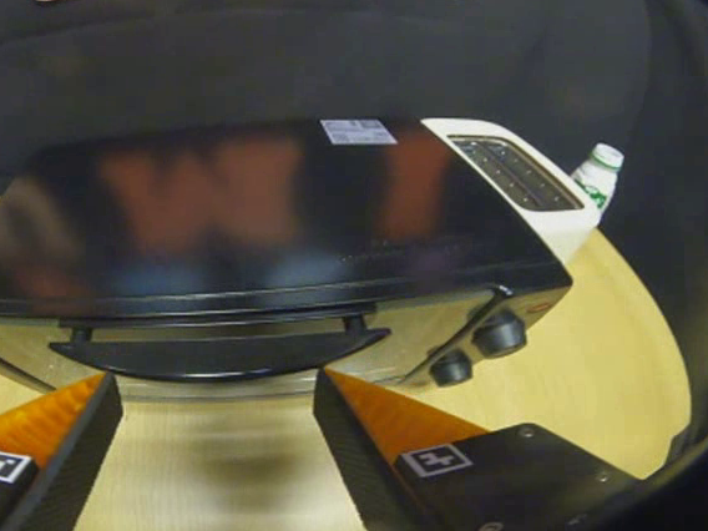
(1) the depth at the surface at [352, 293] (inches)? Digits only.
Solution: 7.0
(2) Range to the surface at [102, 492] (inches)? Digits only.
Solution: 9.4
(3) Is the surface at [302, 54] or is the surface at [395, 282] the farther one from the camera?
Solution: surface at [302, 54]
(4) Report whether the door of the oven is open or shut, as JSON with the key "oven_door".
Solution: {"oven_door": "shut"}
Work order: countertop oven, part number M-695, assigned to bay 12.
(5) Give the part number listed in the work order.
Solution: M-695
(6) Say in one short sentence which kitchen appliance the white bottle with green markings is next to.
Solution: The bottle is next to the white toaster.
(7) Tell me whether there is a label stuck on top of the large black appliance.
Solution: Yes, there is.
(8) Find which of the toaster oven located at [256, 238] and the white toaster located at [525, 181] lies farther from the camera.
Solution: white toaster
